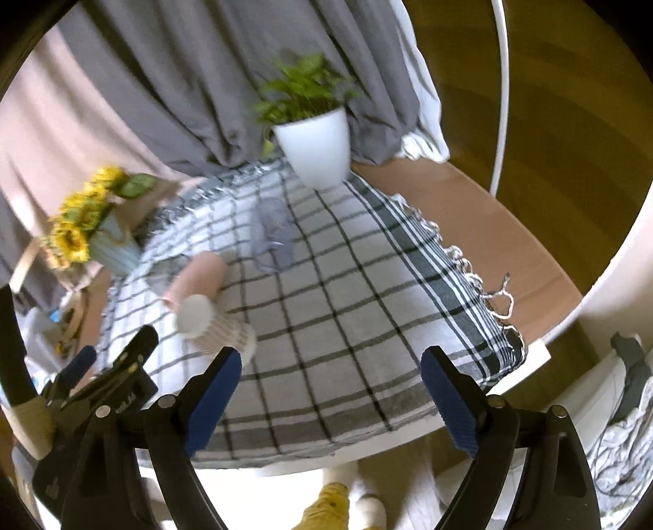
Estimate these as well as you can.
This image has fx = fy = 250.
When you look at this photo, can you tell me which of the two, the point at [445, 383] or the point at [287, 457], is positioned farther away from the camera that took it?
My answer is the point at [287, 457].
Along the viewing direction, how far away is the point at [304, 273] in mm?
About 368 mm from the camera.
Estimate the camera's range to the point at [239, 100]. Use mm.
Somewhere near 444 mm.
